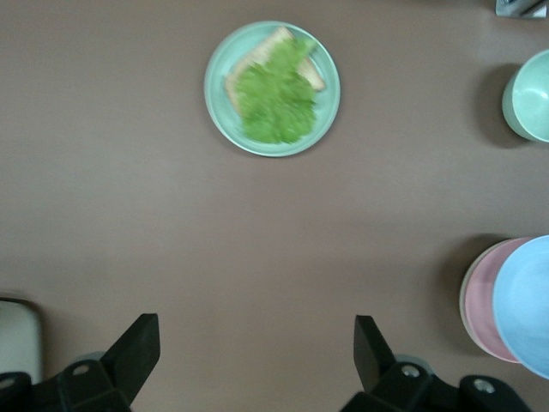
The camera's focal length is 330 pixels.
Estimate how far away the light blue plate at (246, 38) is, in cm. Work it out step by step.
Physical size ≈ 20.5 cm
Edge pixels: (224, 40), (321, 138)
Apparent size = √((321 − 224)² + (138 − 40)²) = 138 px
Distance from the camera = focal length × physical size / apparent size = 330 × 20.5 / 138 = 49.0 cm
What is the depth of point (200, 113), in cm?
51.8
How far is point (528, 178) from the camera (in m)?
0.537
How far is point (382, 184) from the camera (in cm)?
53.1
